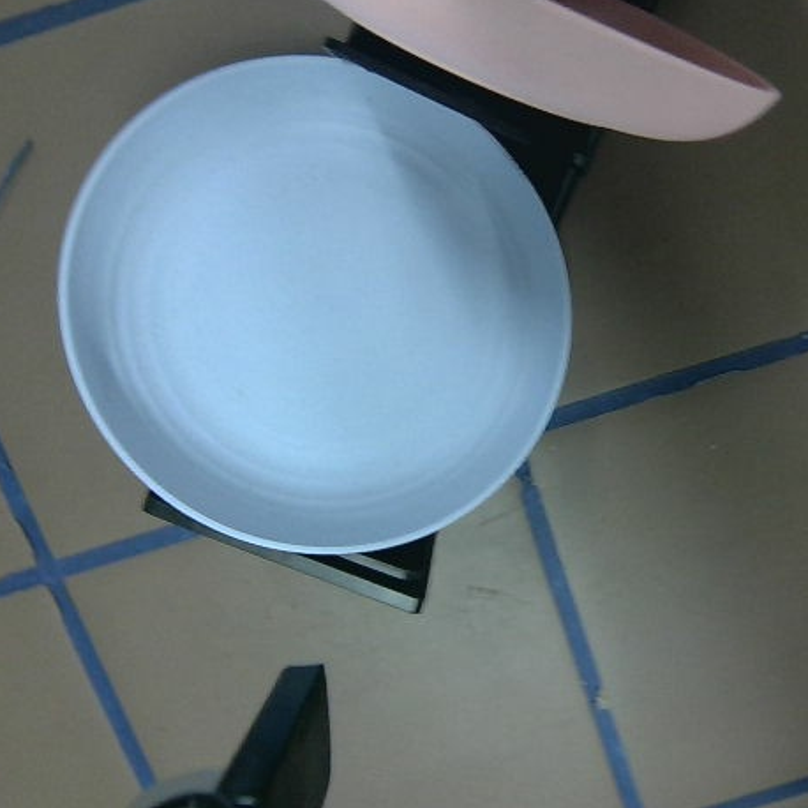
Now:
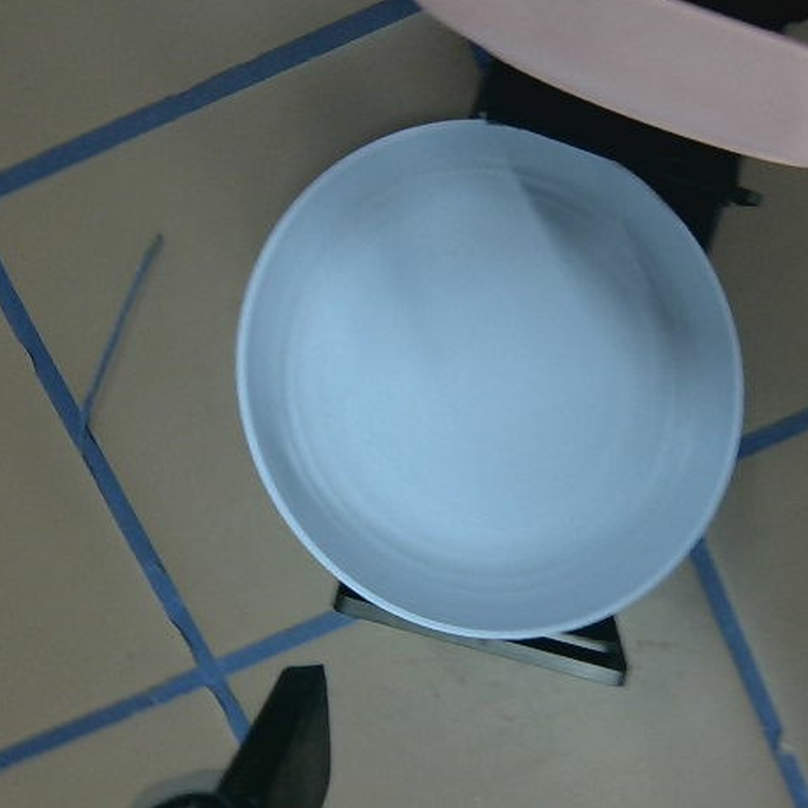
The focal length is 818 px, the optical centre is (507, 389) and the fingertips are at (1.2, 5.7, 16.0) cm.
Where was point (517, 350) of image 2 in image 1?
[361, 287]
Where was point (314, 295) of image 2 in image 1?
[161, 210]
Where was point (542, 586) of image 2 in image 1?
[356, 512]
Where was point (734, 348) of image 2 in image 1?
[566, 304]
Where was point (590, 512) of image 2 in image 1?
[417, 448]
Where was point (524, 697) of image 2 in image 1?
[354, 627]
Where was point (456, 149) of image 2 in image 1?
[313, 85]
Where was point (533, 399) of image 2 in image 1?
[372, 336]
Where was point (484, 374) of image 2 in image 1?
[324, 306]
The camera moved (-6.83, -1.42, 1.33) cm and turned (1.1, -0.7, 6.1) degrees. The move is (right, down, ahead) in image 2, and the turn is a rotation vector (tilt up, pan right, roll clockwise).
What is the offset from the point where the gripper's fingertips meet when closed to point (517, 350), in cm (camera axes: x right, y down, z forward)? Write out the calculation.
Same point in image 1: (361, 287)
Lens distortion: small
Corrected for the turn = (361, 287) rotated by (-1.1, 0.7, -6.1) degrees = (362, 319)
Shift in x = 362 - 517 = -155 px
Pixels from centre = 362 - 507 = -145 px
Depth = (focal length * move right - pixels from centre * move ahead) / shift = (818 * (-6.83) - (-145) * 1.33) / (-155) = (-5586.94 - (-192.85)) / (-155) = -5394.09 / (-155) = 34.8 cm
Right of the camera = (x - centre x) * depth / focal length = (517 - 507) * 34.8 / 818 = 0.4 cm
Down from the camera = (y - centre y) * depth / focal length = (350 - 389) * 34.8 / 818 = -1.7 cm
From the fingertips = (right, down, depth) - fingertips = (0.4, -1.7, 34.8) - (1.2, 5.7, 16.0) = (-0.8, -7.4, 18.8) cm
Between the fingers? no
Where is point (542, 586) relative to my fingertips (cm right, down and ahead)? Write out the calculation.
Same point in image 1: (356, 512)
Lens distortion: small
Corrected for the turn = (356, 512) rotated by (-1.1, 0.7, -6.1) degrees = (381, 543)
Shift in x = 381 - 542 = -161 px
Pixels from centre = 381 - 507 = -126 px
Depth = (focal length * move right - pixels from centre * move ahead) / shift = (818 * (-6.83) - (-126) * 1.33) / (-161) = (-5586.94 - (-167.58)) / (-161) = -5419.36 / (-161) = 33.7 cm
Right of the camera = (x - centre x) * depth / focal length = (542 - 507) * 33.7 / 818 = 1.4 cm
Down from the camera = (y - centre y) * depth / focal length = (586 - 389) * 33.7 / 818 = 8.1 cm
From the fingertips = (right, down, depth) - fingertips = (1.4, 8.1, 33.7) - (1.2, 5.7, 16.0) = (0.2, 2.4, 17.7) cm
Between the fingers? no
